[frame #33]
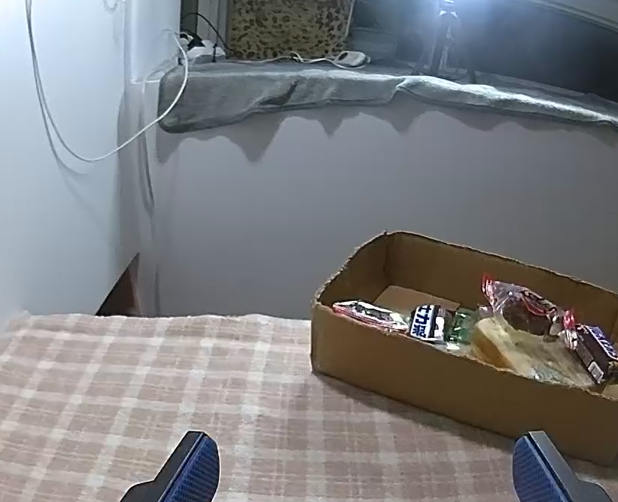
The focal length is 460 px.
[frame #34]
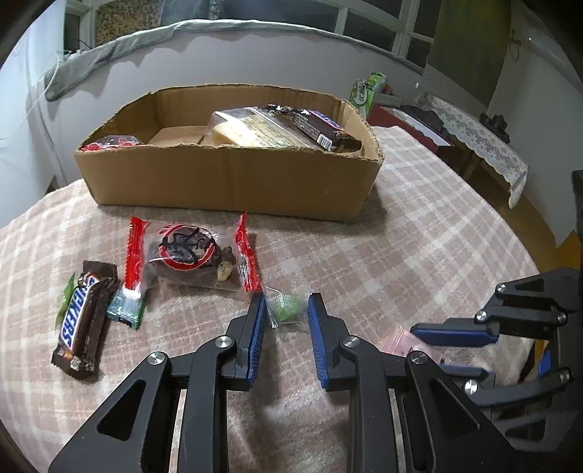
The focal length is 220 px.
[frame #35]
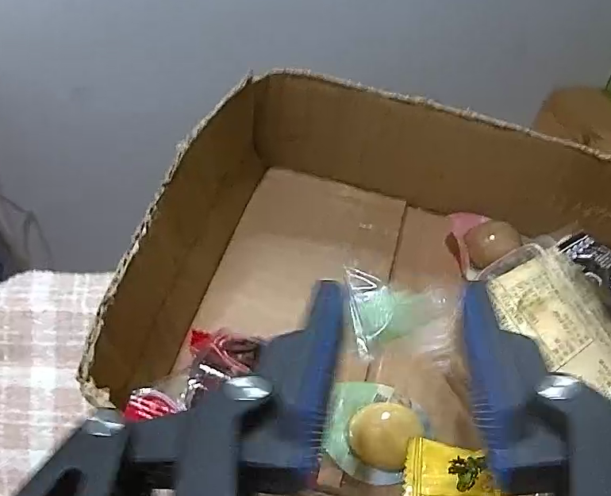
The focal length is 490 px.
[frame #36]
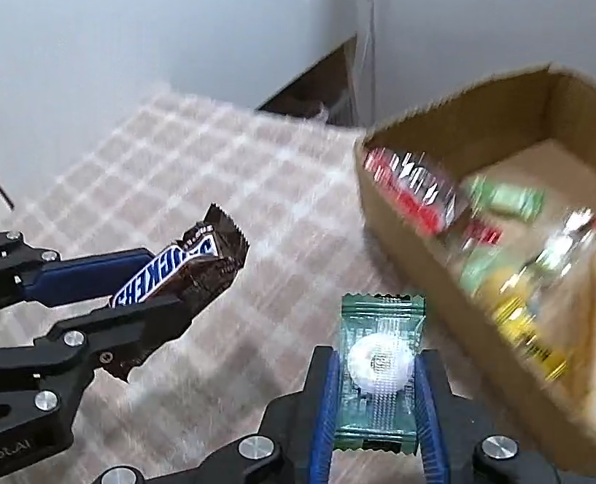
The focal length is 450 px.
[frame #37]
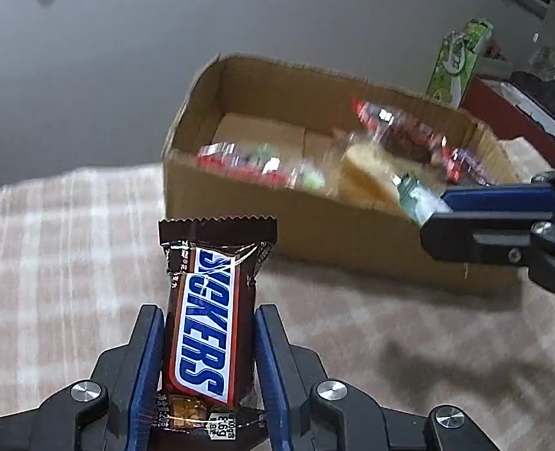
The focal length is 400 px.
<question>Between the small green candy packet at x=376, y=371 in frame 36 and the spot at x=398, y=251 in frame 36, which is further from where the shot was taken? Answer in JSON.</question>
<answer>{"answer": "spot at x=398, y=251 in frame 36"}</answer>
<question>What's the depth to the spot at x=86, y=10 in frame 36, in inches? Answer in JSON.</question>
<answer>{"answer_in": 14.9}</answer>
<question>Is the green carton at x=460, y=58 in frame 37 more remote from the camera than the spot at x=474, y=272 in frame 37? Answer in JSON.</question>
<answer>{"answer": true}</answer>
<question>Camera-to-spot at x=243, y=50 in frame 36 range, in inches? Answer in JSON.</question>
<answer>{"answer_in": 22.6}</answer>
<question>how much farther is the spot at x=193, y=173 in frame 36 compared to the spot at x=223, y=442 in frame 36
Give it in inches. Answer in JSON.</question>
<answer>{"answer_in": 5.7}</answer>
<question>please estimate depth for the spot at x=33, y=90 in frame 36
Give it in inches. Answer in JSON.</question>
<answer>{"answer_in": 14.7}</answer>
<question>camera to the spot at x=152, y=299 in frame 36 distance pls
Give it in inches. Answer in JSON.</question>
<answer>{"answer_in": 6.3}</answer>
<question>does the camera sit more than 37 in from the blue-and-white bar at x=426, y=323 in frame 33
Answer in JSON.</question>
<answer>{"answer": false}</answer>
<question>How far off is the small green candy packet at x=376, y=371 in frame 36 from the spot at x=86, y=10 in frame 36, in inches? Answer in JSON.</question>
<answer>{"answer_in": 17.7}</answer>
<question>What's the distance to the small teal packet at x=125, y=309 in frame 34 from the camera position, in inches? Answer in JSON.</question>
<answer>{"answer_in": 4.3}</answer>
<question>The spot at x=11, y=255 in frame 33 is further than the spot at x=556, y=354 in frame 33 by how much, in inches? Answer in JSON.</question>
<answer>{"answer_in": 5.0}</answer>
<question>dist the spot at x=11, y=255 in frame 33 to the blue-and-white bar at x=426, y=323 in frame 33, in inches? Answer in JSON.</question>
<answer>{"answer_in": 17.3}</answer>
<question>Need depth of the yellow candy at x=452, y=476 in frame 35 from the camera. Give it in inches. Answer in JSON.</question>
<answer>{"answer_in": 6.4}</answer>
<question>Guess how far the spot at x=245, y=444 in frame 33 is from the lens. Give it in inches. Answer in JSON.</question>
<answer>{"answer_in": 11.6}</answer>
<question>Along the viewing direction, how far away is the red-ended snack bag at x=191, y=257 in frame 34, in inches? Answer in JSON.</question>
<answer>{"answer_in": 4.5}</answer>
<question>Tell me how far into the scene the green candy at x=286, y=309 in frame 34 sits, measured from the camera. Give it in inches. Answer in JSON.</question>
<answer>{"answer_in": 4.8}</answer>
